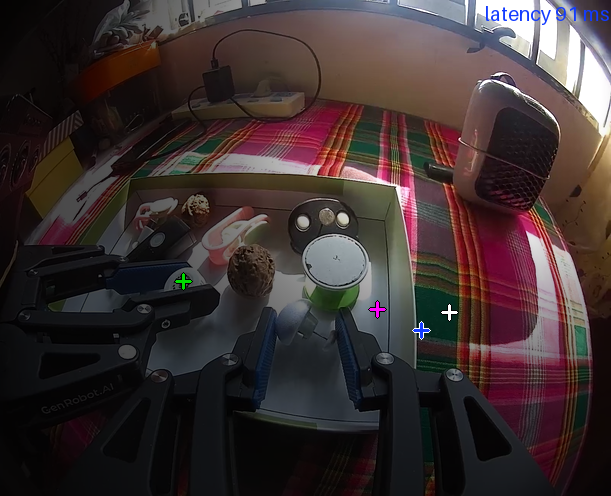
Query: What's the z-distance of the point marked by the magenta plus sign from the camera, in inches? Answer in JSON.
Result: {"value_in": 5.3}
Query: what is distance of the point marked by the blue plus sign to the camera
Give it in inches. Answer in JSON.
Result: {"value_in": 5.0}
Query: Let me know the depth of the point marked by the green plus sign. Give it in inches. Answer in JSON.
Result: {"value_in": 5.0}
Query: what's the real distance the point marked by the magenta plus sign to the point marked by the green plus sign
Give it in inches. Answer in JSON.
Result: {"value_in": 4.6}
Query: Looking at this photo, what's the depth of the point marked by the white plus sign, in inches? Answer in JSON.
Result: {"value_in": 5.2}
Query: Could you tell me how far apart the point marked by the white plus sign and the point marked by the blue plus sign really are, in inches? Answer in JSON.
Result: {"value_in": 1.1}
